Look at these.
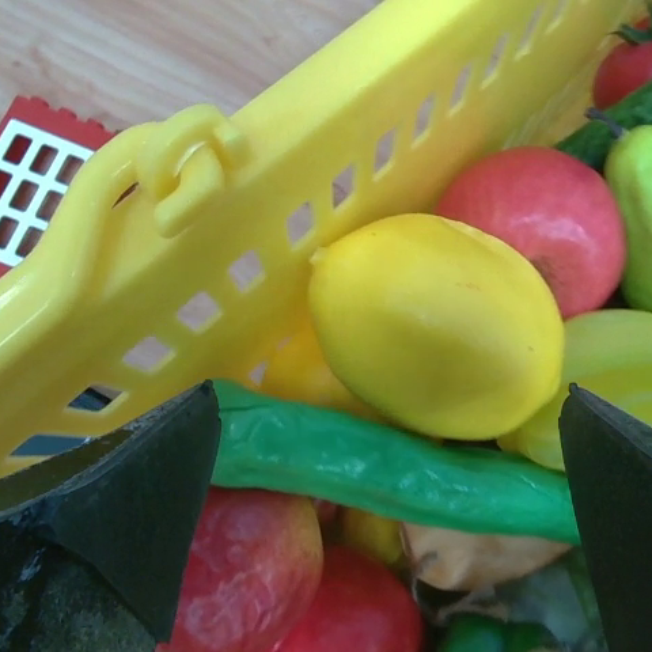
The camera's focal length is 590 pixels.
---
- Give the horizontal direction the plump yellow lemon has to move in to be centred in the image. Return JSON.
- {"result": "left"}
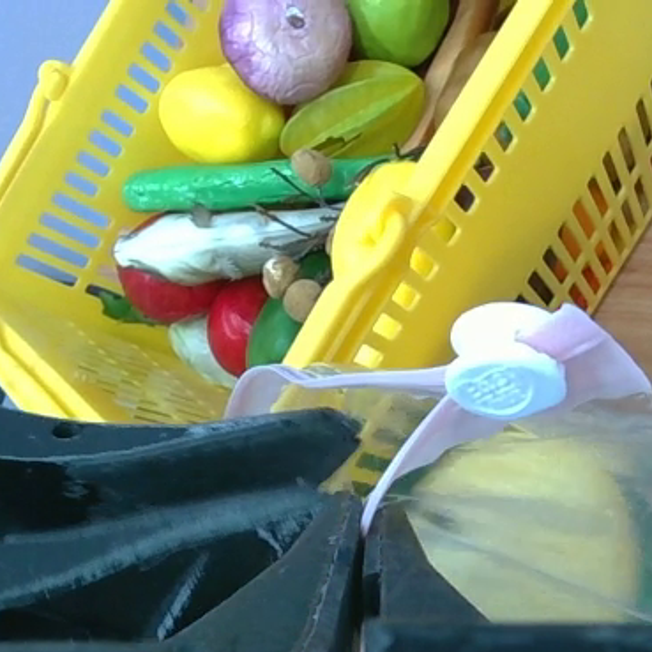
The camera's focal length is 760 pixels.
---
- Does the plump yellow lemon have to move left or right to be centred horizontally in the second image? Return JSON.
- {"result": "right"}
